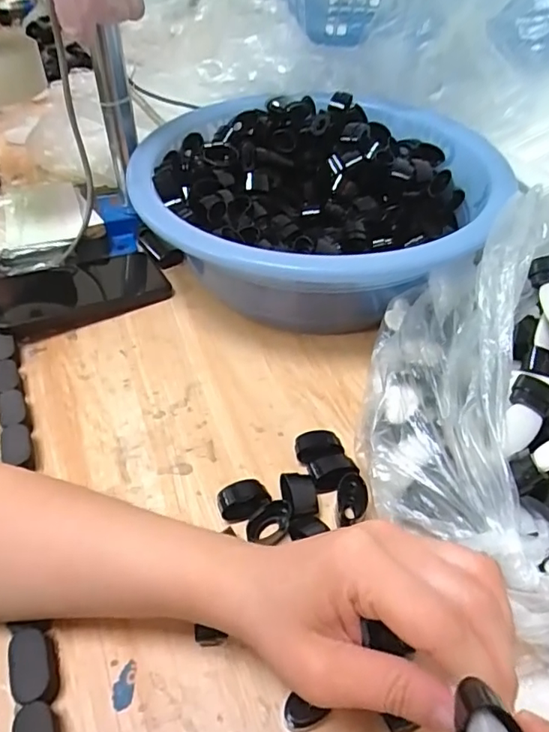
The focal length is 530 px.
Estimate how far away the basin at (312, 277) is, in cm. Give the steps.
Edges: (126, 175), (513, 194)
Real size ~ 38.8 cm
Size in pixels = sqrt((513 - 126)**2 + (194 - 175)**2) = 387 px
Depth = focal length * real size / size in pixels = 530 * 38.8 / 387 = 53.1 cm
